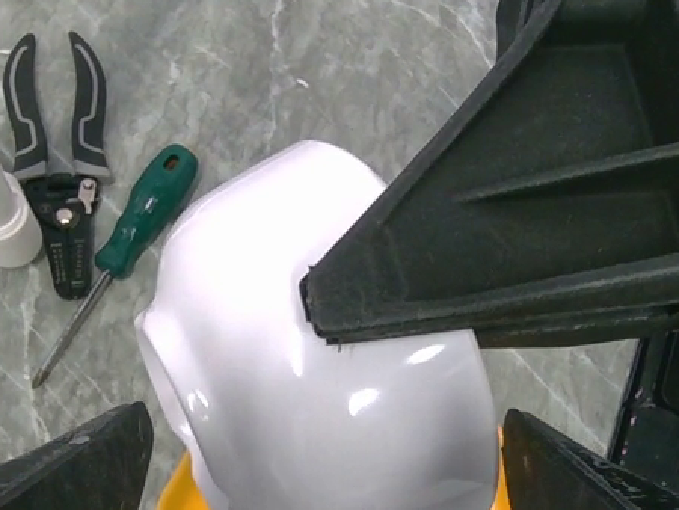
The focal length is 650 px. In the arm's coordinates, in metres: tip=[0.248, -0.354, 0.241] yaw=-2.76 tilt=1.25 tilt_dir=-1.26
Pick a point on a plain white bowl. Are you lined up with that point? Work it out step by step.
Plain white bowl: pixel (341, 439)
Spot straight below the gripper: (324, 422)
Offset right in the image ≈ -0.001 m
Offset up in the image ≈ -0.009 m
Image right, in the arm's axes = (cos(yaw), sin(yaw)) = (cos(-2.76), sin(-2.76)) = (-0.928, -0.372)
Image up, in the arm's axes = (-sin(yaw), cos(yaw)) = (0.372, -0.928)
Move = offset right × image right + offset up × image up = -0.001 × (-0.928, -0.372) + (-0.009) × (0.372, -0.928) = (-0.002, 0.009) m
New position = tip + move = (0.248, -0.354) + (-0.002, 0.009) = (0.246, -0.345) m
Distance to move = √((-0.002)² + 0.009²) = 0.009 m
Lined up (within 0.02 m)? 0.009 < 0.02, so yes
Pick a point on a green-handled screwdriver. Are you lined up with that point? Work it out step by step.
Green-handled screwdriver: pixel (163, 184)
Spot straight below the gripper: (324, 422)
Offset right in the image ≈ -0.066 m
Offset up in the image ≈ 0.179 m
Image right, in the arm's axes = (cos(yaw), sin(yaw)) = (cos(-2.76), sin(-2.76)) = (-0.928, -0.372)
Image up, in the arm's axes = (-sin(yaw), cos(yaw)) = (0.372, -0.928)
Move = offset right × image right + offset up × image up = -0.066 × (-0.928, -0.372) + 0.179 × (0.372, -0.928) = (0.128, -0.142) m
New position = tip + move = (0.248, -0.354) + (0.128, -0.142) = (0.376, -0.496) m
Distance to move = √(0.128² + (-0.142)²) = 0.191 m
Lined up (within 0.02 m)? 0.191 ≥ 0.02, so no
